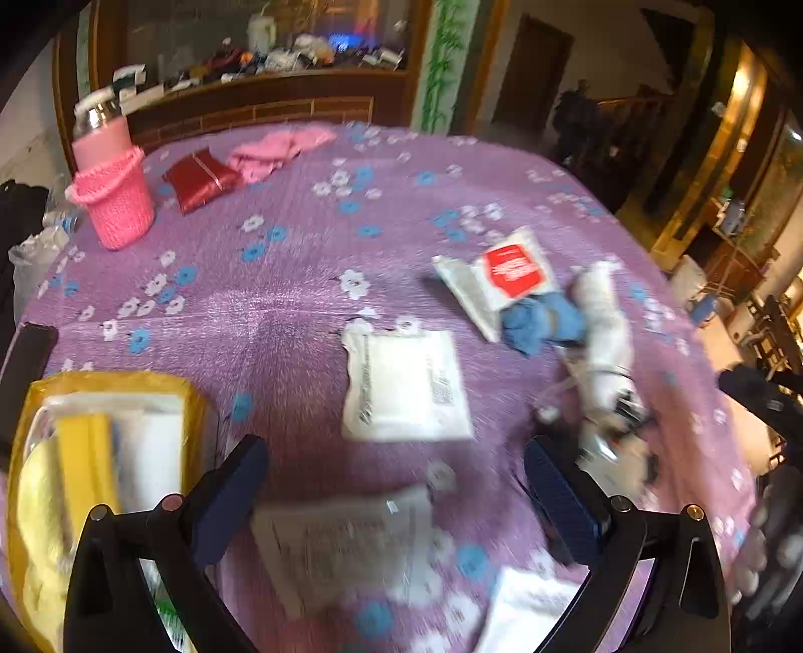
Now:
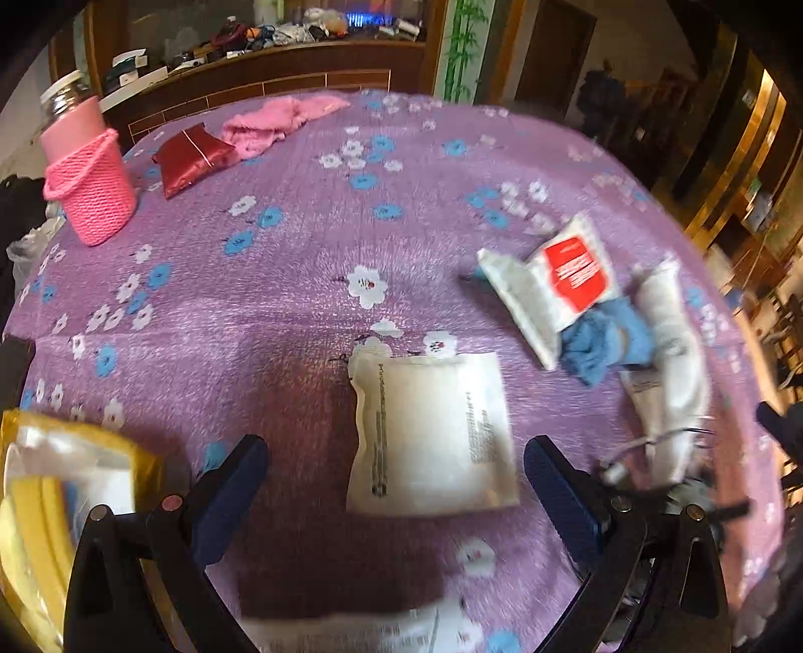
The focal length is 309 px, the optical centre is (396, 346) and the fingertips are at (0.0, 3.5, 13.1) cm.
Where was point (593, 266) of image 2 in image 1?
[530, 266]
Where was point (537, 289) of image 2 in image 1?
[477, 282]
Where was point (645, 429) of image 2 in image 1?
[578, 389]
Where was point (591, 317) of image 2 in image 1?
[523, 301]
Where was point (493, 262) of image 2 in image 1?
[445, 265]
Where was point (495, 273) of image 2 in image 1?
[446, 272]
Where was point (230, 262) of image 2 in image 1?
[247, 266]
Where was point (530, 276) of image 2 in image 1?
[472, 272]
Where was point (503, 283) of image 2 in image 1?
[453, 279]
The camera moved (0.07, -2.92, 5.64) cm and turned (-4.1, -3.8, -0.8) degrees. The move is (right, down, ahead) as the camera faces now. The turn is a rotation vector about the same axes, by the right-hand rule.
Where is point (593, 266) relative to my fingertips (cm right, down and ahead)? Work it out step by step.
Match in image 1: (530, 266)
Lens distortion: too large to triangulate
Depth by eye ≈ 16.8 cm
Right of the camera ≈ 12.9 cm
Down from the camera ≈ -5.3 cm
Offset = (right, down, depth) − fingertips = (12.9, -5.3, 16.8) − (0.0, 3.5, 13.1) = (12.9, -8.8, 3.7) cm
Between the fingers? no
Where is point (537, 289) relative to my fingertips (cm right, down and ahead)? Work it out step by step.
Match in image 1: (477, 282)
Lens distortion: too large to triangulate
Depth by eye ≈ 13.8 cm
Right of the camera ≈ 6.9 cm
Down from the camera ≈ -2.8 cm
Offset = (right, down, depth) − fingertips = (6.9, -2.8, 13.8) − (0.0, 3.5, 13.1) = (6.9, -6.3, 0.7) cm
Between the fingers? no
